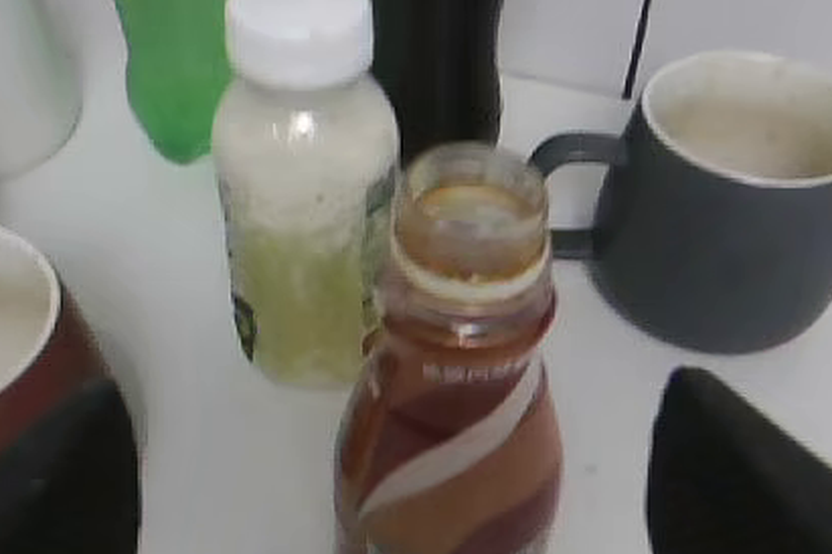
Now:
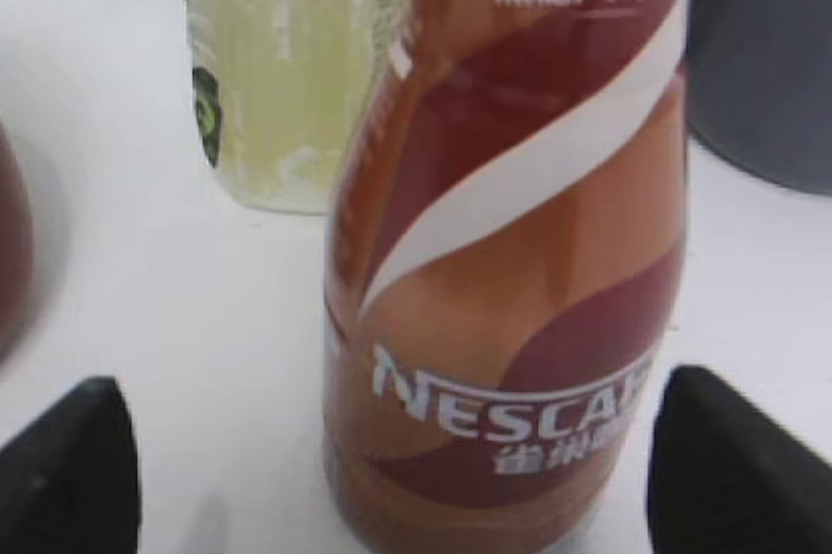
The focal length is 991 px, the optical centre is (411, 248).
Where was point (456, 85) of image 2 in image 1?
[405, 414]
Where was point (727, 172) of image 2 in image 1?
[633, 336]
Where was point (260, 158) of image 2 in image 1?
[284, 358]
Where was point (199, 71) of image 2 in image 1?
[238, 299]
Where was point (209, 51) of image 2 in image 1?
[247, 291]
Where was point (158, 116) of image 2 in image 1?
[204, 309]
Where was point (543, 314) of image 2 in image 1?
[465, 528]
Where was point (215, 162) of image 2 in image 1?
[251, 357]
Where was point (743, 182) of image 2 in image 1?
[644, 344]
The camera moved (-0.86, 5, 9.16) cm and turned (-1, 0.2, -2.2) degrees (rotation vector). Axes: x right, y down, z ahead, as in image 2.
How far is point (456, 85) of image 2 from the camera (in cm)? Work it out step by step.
Same point in image 1: (405, 414)
Lens distortion: small
With the camera's turn undone = (405, 414) rotated by (1, -0.2, 2.2) degrees = (396, 396)
Parallax in y = 396 - 85 = 311 px
Pixels from centre = 396 - 248 = 148 px
Depth = (focal length × move down - pixels from centre × move ahead) / parallax = (991 × 5 - 148 × 9.16) / 311 = (4955 - 1355.68) / 311 = 3599.32 / 311 = 11.6 cm
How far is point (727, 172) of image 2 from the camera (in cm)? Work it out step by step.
Same point in image 1: (633, 336)
Lens distortion: small
With the camera's turn undone = (633, 336) rotated by (1, -0.2, 2.2) degrees = (626, 327)
Parallax in y = 327 - 172 = 155 px
Pixels from centre = 327 - 248 = 79 px
Depth = (focal length × move down - pixels from centre × move ahead) / parallax = (991 × 5 - 79 × 9.16) / 155 = (4955 - 723.64) / 155 = 4231.36 / 155 = 27.3 cm
